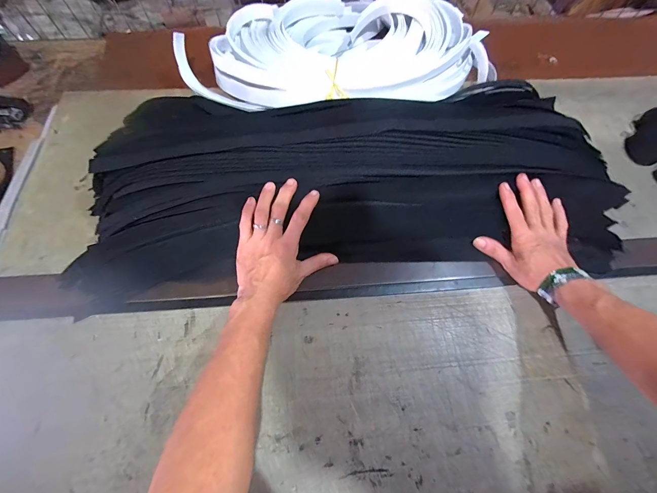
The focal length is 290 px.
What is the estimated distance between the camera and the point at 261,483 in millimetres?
328

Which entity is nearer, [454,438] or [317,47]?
[454,438]

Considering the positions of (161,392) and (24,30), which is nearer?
(161,392)

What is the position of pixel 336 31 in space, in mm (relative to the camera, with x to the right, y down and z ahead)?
(19, -490, 652)

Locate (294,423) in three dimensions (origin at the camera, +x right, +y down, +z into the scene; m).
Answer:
(-0.042, 0.221, 0.356)

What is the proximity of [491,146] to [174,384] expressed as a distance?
1.842ft

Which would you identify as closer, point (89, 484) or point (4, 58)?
point (89, 484)

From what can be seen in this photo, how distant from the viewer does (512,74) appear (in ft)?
2.414

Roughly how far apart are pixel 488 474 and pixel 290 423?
242 mm

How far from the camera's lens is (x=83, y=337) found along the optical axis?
0.384 metres

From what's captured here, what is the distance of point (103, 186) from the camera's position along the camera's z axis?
397mm

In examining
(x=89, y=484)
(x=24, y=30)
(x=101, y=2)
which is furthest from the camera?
(x=101, y=2)

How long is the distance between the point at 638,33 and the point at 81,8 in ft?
4.842

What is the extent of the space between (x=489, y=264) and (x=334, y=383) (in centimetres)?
29.3

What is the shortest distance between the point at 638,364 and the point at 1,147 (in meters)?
0.986

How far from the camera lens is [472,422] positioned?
360 millimetres

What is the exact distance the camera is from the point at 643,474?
0.346 m

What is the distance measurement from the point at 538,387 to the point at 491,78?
573mm

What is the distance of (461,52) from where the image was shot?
0.560 m

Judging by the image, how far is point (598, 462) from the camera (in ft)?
1.141

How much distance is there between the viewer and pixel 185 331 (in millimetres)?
394

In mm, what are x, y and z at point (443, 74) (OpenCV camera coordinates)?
(235, -349, 582)

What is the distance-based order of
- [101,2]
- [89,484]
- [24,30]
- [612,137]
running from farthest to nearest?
1. [101,2]
2. [24,30]
3. [612,137]
4. [89,484]
